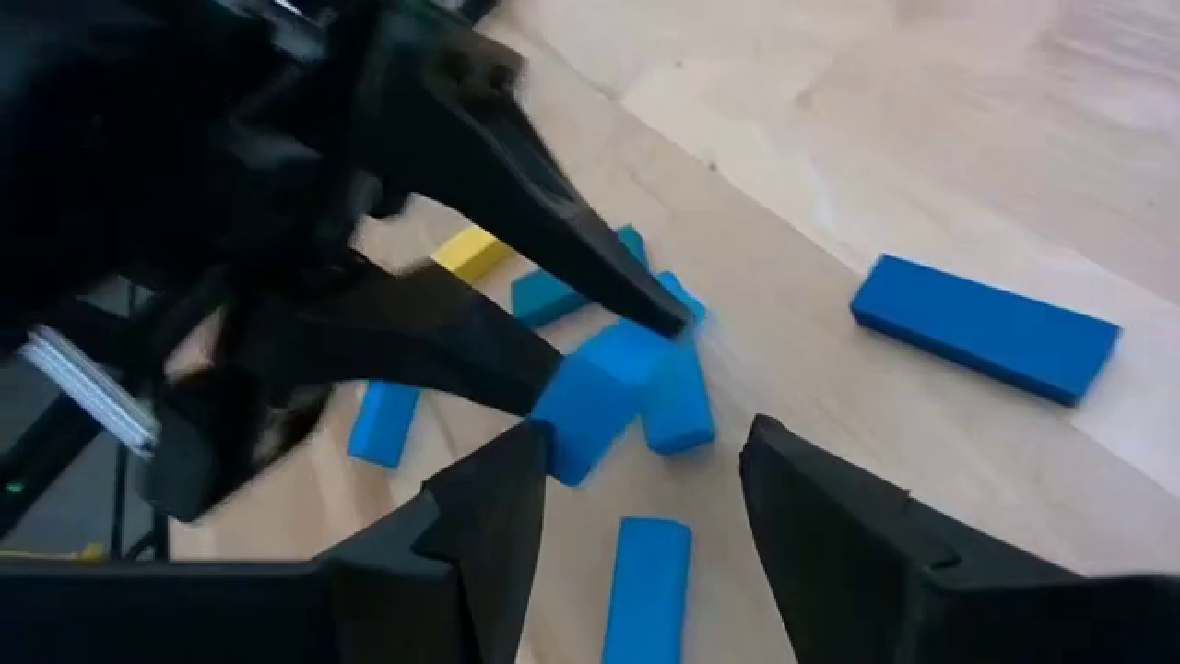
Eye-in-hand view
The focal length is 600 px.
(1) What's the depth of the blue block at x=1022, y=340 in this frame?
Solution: 181 mm
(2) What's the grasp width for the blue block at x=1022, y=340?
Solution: 26 mm
